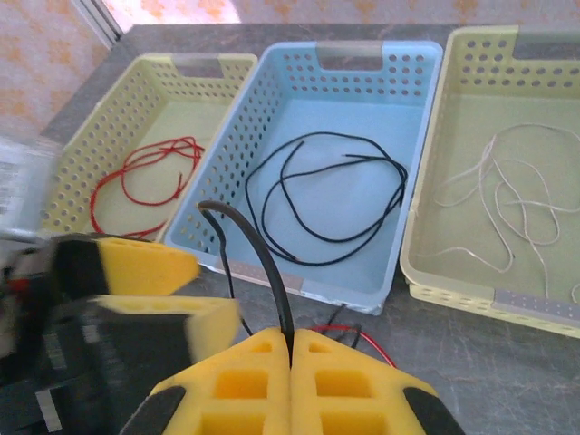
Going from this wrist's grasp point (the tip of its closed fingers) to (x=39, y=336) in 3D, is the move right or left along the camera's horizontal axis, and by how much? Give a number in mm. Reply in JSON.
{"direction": "left", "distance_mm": 109}

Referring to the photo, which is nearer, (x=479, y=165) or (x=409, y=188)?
(x=409, y=188)

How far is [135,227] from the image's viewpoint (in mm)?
457

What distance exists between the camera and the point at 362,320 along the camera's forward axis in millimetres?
332

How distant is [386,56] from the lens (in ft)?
1.313

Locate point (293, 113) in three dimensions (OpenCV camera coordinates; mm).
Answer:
(-1, -139, 488)

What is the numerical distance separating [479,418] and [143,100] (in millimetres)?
562

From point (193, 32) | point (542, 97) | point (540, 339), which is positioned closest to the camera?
point (540, 339)

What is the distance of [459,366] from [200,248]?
26.8cm

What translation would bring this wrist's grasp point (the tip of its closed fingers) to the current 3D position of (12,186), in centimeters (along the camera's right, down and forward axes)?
(-11.1, -4.6, 4.5)

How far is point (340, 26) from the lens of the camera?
56.9 centimetres

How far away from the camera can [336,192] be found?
406mm

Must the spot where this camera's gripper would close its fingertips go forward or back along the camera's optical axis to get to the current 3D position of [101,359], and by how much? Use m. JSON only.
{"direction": "forward", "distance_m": 0.031}

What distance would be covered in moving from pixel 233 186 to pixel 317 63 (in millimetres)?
186

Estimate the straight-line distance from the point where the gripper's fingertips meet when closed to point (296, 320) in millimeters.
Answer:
263

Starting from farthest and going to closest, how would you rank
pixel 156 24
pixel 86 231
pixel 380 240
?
pixel 156 24
pixel 86 231
pixel 380 240

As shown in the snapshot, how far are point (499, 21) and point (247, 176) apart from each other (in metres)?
0.410

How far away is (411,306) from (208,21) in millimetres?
632

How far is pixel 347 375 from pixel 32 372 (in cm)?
12.5

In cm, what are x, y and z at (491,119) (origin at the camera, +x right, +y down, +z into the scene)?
(22.8, -11.0, 40.4)

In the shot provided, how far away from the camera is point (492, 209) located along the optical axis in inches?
13.78

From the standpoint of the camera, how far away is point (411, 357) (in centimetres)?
30.6

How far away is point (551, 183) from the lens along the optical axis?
1.144 ft

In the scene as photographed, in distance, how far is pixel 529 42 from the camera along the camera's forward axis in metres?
0.359

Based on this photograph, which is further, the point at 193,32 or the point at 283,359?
the point at 193,32

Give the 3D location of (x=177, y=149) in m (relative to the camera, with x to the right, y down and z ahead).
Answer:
(-0.167, -0.094, 0.508)

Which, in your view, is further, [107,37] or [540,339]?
[107,37]
